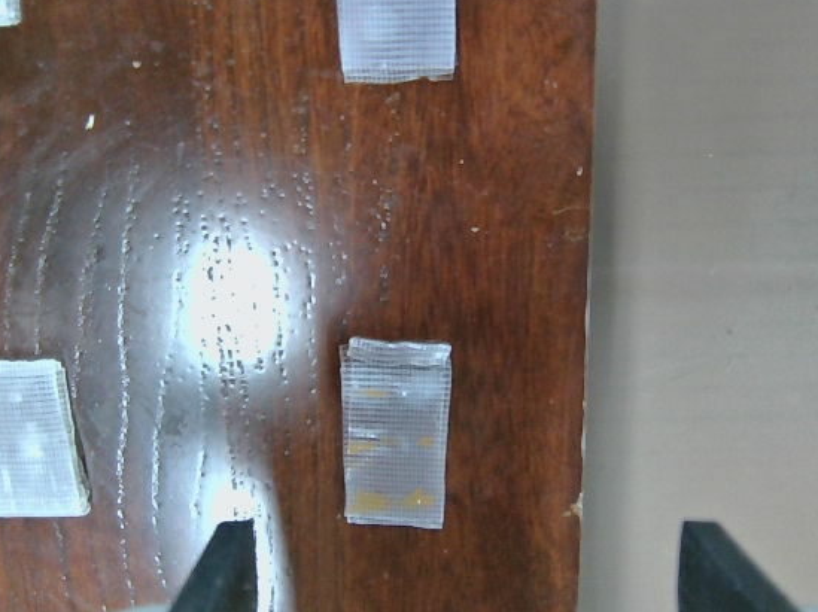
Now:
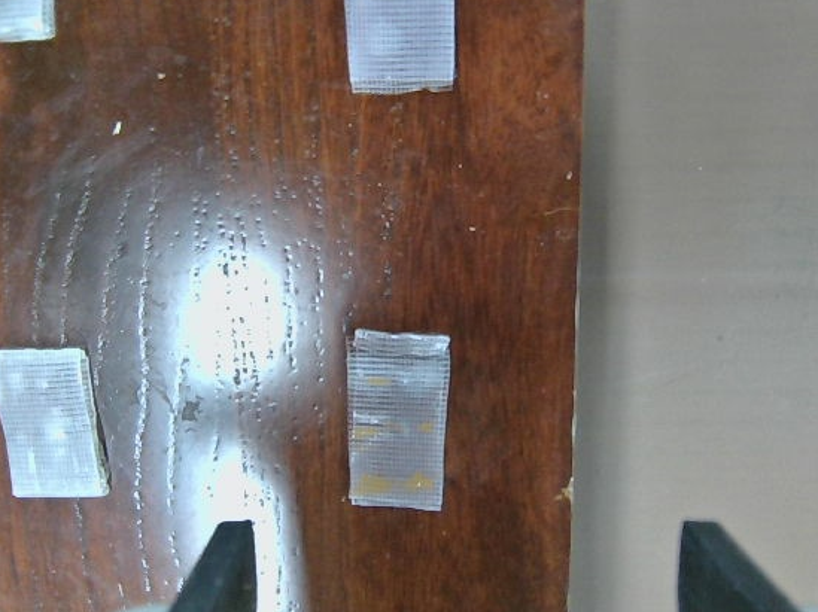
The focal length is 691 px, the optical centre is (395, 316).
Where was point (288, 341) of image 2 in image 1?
[278, 350]
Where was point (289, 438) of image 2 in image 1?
[281, 452]
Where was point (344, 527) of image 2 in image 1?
[340, 546]
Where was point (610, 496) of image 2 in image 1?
[615, 494]
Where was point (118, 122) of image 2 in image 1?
[91, 116]
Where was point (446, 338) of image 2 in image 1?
[447, 347]
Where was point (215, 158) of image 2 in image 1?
[196, 154]
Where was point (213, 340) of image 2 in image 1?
[198, 349]
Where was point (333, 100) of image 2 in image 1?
[323, 90]
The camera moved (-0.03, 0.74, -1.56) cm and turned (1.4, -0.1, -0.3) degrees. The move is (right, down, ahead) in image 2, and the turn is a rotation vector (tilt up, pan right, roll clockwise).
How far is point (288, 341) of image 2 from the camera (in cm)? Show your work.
Same point in image 1: (278, 350)
Lens distortion: small
Corrected for the turn = (278, 350) rotated by (-1.4, 0.1, 0.3) degrees = (279, 366)
Disparity in y = 366 - 341 = 25 px
Pixels from centre = 366 - 316 = 50 px
Depth = (focal length * move down - pixels from centre * move ahead) / disparity = (691 * 0.74 - 50 * (-1.56)) / 25 = (511.34 - (-78)) / 25 = 589.34 / 25 = 23.6 cm
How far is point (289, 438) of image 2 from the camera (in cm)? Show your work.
Same point in image 1: (281, 452)
Lens distortion: small
Corrected for the turn = (281, 452) rotated by (-1.4, 0.1, 0.3) degrees = (281, 469)
Disparity in y = 469 - 438 = 31 px
Pixels from centre = 469 - 316 = 153 px
Depth = (focal length * move down - pixels from centre * move ahead) / disparity = (691 * 0.74 - 153 * (-1.56)) / 31 = (511.34 - (-238.68)) / 31 = 750.02 / 31 = 24.2 cm
